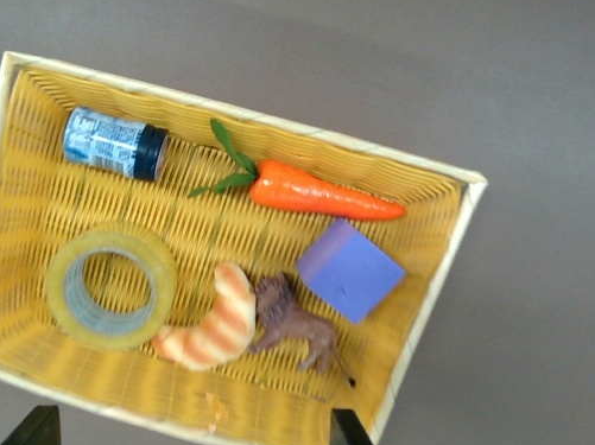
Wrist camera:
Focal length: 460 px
Measuring each object's horizontal distance from the right edge of the image, which is farther, the tape or the toy carrot?
The tape
To push the tape closer to the toy carrot, which way in the camera image should the gripper shove it, right or left?
Right
